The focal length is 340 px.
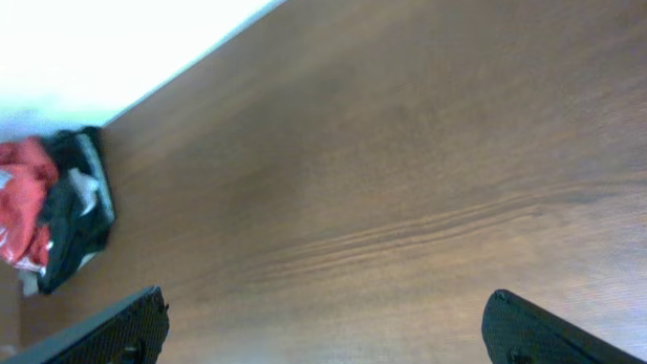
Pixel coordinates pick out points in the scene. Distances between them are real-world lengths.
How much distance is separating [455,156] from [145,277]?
0.58 metres

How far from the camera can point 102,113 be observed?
727 millimetres

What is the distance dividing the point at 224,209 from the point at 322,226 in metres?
0.19

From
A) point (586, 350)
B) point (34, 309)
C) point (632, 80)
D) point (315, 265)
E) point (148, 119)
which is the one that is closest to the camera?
point (586, 350)

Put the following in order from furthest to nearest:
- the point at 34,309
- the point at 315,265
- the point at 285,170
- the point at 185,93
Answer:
the point at 34,309 → the point at 185,93 → the point at 285,170 → the point at 315,265

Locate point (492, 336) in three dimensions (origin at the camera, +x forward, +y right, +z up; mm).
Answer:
(91, 46, -42)

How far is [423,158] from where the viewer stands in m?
0.41

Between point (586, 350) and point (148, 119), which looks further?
point (148, 119)

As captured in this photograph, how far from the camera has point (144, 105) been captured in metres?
0.72

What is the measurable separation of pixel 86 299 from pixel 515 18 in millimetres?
911

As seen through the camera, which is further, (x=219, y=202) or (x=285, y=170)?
(x=219, y=202)

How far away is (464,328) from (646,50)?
1.066 feet

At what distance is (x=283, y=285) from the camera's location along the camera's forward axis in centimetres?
48.2

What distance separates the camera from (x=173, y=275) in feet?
1.96

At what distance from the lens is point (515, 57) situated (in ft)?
1.23

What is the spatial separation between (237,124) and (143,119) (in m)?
0.28

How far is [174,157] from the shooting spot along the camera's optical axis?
2.120 ft

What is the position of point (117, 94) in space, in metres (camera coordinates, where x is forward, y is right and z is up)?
(0.681, -0.414, 0.175)

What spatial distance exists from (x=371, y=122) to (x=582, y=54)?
23.4cm

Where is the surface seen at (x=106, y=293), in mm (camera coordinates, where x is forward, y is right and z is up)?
(689, -442, -226)

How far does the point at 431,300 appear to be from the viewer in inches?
15.02

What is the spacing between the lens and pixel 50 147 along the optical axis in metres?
0.72

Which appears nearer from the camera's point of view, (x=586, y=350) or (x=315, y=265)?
(x=586, y=350)
